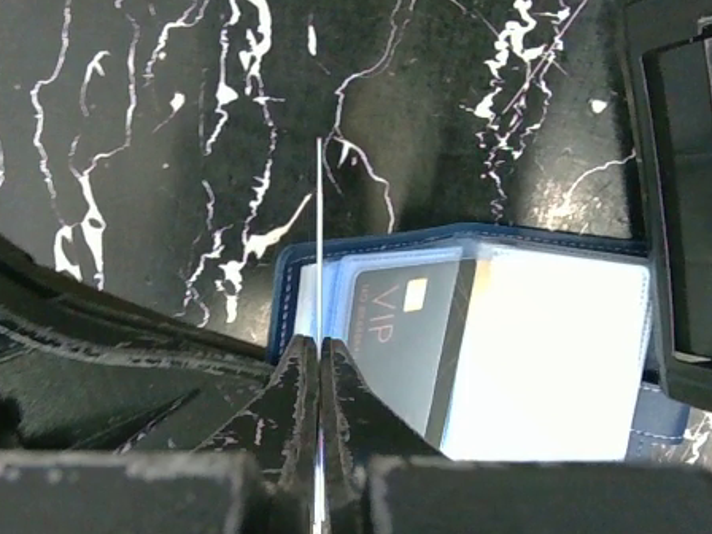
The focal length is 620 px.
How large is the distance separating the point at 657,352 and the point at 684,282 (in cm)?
2.5

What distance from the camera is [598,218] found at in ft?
0.72

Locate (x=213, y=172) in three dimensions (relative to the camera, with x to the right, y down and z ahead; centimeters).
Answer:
(-5.7, -3.8, 24.7)

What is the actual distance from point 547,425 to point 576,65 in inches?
5.04

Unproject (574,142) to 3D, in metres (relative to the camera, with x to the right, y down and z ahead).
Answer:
(0.074, -0.042, 0.216)

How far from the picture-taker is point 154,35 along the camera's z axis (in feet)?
0.79

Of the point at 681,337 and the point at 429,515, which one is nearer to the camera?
the point at 429,515

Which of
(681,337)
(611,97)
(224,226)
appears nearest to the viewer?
(681,337)

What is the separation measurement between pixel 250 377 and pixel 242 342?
13 millimetres

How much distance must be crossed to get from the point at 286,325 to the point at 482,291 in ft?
0.26

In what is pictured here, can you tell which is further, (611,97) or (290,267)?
(611,97)

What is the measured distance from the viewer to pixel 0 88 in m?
0.26

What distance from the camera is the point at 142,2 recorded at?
239 millimetres

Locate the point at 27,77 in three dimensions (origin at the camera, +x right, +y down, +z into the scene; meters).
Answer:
(-0.139, -0.080, 0.256)

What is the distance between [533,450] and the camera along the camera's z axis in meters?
0.24

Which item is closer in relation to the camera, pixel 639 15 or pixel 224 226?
pixel 639 15

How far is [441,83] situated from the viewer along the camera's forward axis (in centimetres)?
22.1

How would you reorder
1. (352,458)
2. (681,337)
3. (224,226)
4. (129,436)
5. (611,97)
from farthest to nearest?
(224,226)
(611,97)
(681,337)
(129,436)
(352,458)

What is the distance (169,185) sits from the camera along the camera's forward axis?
252mm

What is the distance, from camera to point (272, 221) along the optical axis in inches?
9.68

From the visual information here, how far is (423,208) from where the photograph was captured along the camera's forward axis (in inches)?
9.12

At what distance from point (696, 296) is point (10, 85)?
0.890 feet

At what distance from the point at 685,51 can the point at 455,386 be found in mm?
132
